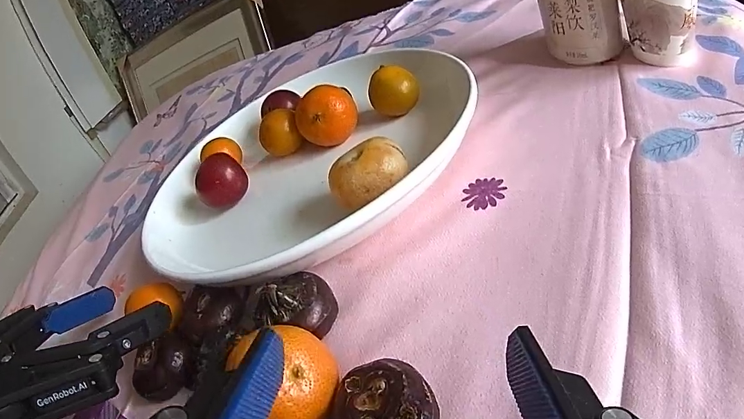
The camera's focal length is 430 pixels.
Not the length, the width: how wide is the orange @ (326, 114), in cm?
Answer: 4.4
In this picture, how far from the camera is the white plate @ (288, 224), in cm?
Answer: 26.0
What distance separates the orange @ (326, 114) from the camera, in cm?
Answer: 28.3
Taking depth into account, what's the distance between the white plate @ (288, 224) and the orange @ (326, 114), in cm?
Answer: 8.1
